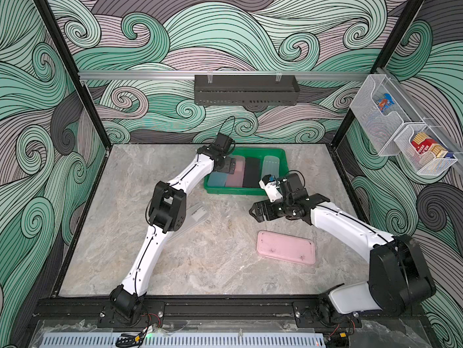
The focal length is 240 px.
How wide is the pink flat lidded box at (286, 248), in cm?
9.4
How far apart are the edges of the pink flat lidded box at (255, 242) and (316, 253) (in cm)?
21.4
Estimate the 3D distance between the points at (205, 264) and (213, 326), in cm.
18.7
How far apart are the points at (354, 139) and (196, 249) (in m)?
0.877
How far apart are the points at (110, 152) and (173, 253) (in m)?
0.634
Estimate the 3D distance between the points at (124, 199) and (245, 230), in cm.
53.1
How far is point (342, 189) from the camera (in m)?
1.072
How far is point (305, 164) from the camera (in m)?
1.164
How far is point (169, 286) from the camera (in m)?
0.806
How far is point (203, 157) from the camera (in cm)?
77.6
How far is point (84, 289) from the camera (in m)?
0.798
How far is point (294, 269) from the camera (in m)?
0.843
